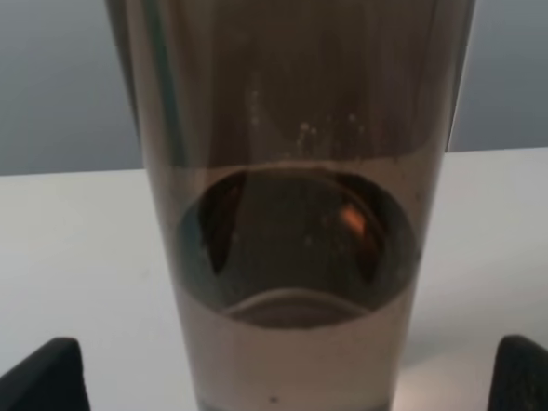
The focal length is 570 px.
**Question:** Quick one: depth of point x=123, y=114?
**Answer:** roughly 458mm

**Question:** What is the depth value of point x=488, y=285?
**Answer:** roughly 279mm

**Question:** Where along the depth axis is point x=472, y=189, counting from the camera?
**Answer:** roughly 337mm

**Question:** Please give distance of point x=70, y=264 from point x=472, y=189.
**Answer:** roughly 228mm

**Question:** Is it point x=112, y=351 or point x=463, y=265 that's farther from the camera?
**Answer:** point x=463, y=265

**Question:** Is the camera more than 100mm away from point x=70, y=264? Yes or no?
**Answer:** yes

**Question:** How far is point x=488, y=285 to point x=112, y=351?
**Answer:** roughly 179mm

